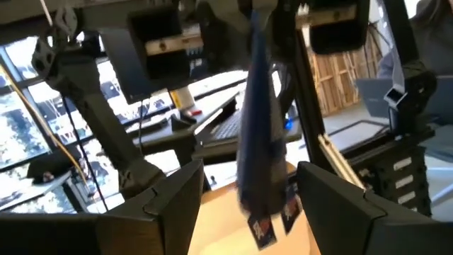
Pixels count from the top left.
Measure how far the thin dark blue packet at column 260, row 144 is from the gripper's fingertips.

I'd put it at 0.5 in.

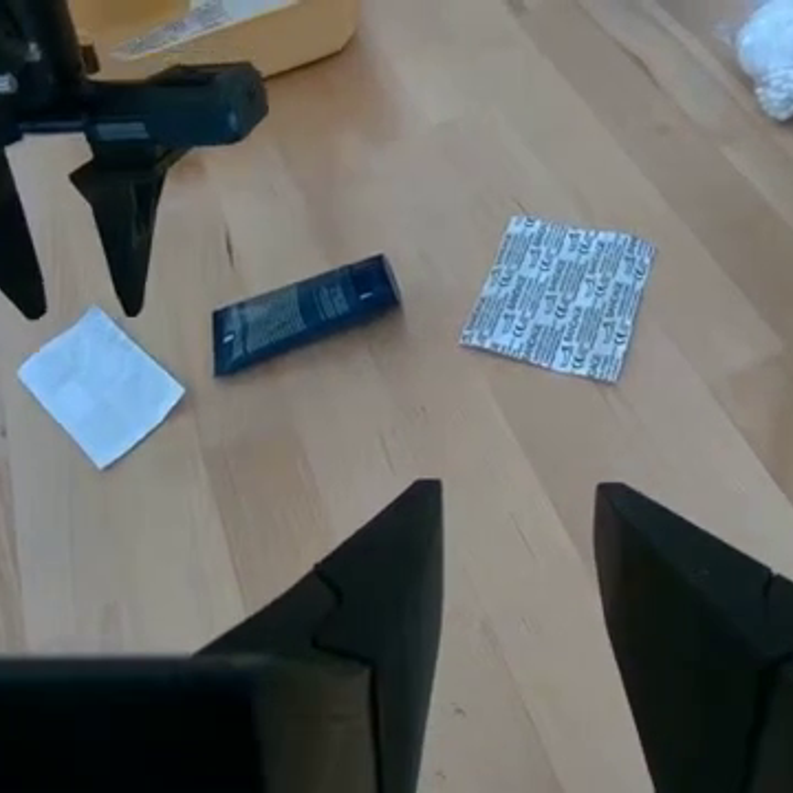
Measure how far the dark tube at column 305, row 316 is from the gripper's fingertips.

I'd put it at 10.9 in.

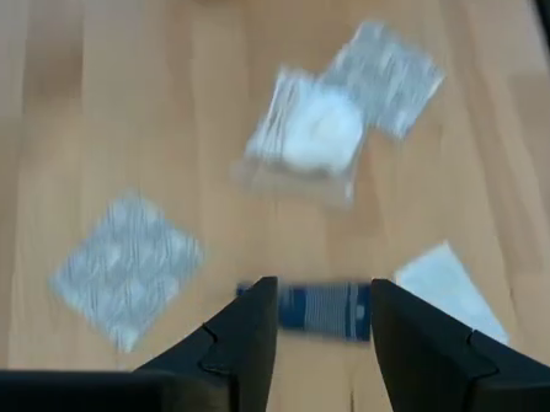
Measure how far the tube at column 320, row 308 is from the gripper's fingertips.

I'd put it at 7.0 in.

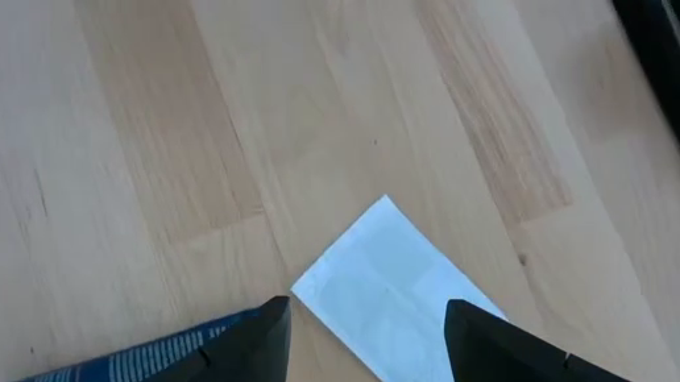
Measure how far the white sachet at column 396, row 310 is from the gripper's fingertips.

I'd put it at 2.7 in.

